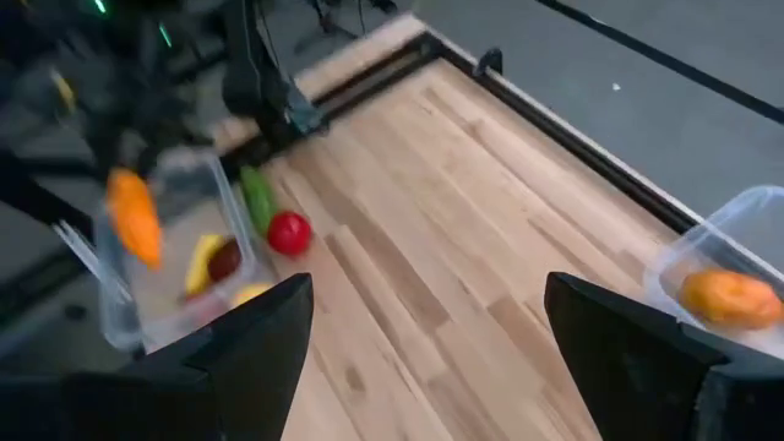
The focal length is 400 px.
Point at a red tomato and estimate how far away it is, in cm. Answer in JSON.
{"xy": [287, 232], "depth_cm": 60.3}
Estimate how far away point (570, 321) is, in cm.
9.3
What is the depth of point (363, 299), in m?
0.581
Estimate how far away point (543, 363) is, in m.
0.492
